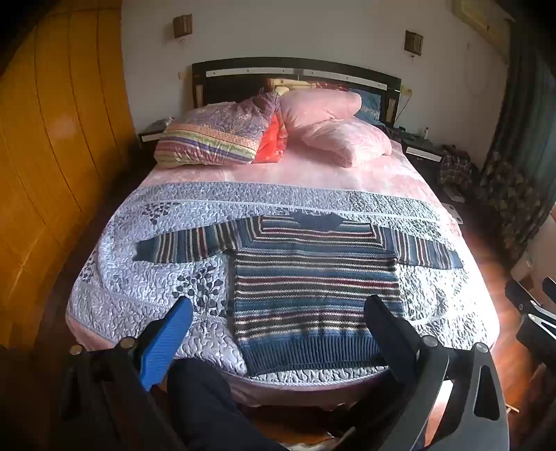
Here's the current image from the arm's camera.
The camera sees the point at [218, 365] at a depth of 43 centimetres.
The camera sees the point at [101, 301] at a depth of 51 centimetres.
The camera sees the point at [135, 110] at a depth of 167 centimetres.
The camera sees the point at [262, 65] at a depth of 141 centimetres.
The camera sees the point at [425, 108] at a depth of 150 centimetres.
